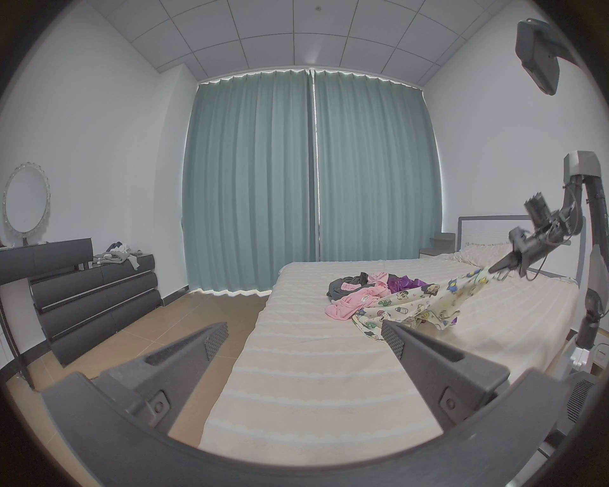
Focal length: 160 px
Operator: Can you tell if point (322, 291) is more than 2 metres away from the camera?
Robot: No.
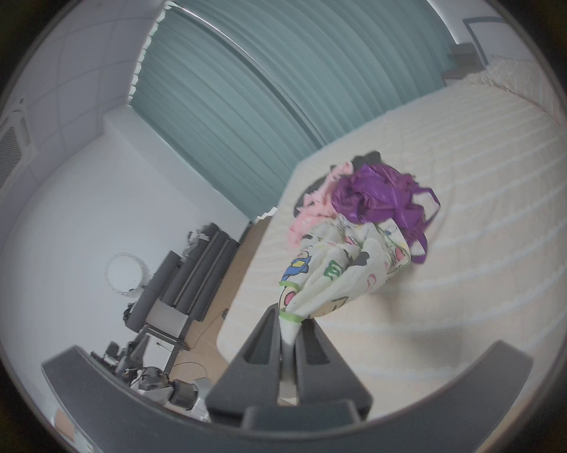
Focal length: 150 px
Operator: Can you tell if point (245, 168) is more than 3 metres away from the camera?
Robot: No.
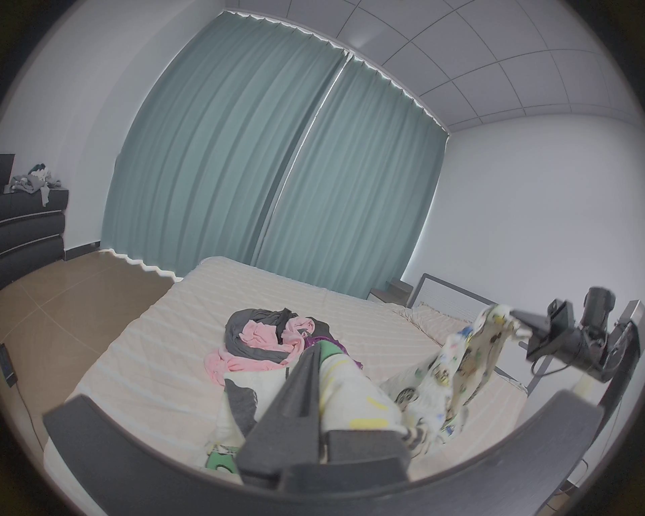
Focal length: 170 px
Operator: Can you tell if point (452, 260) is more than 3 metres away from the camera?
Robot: No.
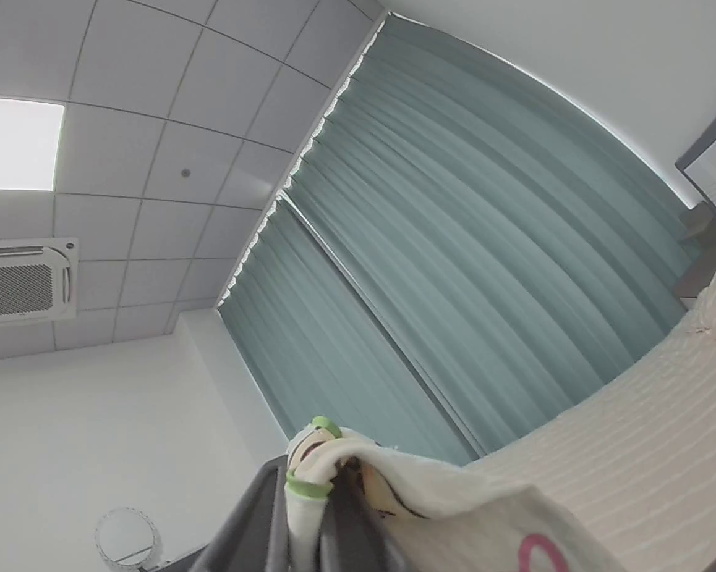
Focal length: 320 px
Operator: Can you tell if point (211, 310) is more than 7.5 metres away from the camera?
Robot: No.
